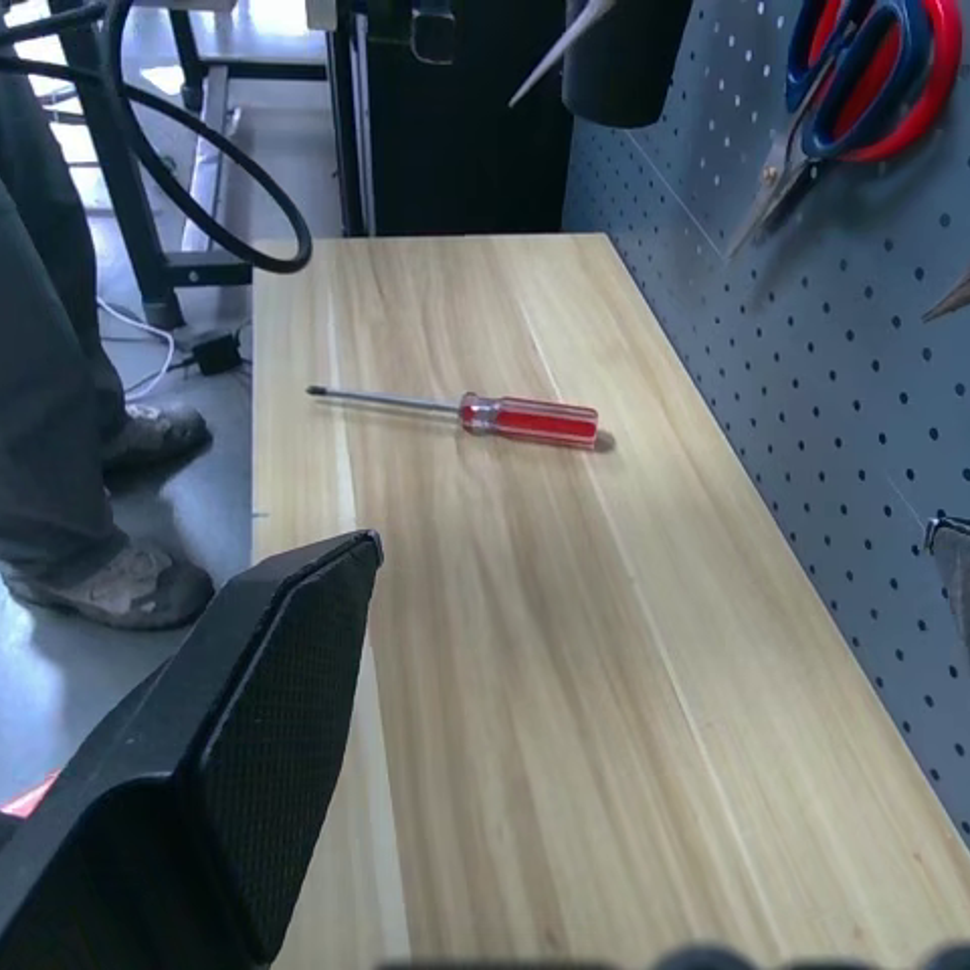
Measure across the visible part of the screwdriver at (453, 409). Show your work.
True size ≈ 17.6 cm
Edge pixels: (308, 388), (596, 430)
Size in the image = √((596 - 308)² + (430 - 388)²) = 291 px
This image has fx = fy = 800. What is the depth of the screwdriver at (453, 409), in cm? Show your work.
Distance = focal length · true size / size in the image = 800 · 17.6 / 291 = 48.4 cm
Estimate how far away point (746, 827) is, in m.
0.335
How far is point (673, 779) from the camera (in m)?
0.346
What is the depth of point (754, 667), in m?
0.390
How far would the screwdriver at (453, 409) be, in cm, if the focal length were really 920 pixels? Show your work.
Distance = focal length · true size / size in the image = 920 · 17.6 / 291 = 55.6 cm
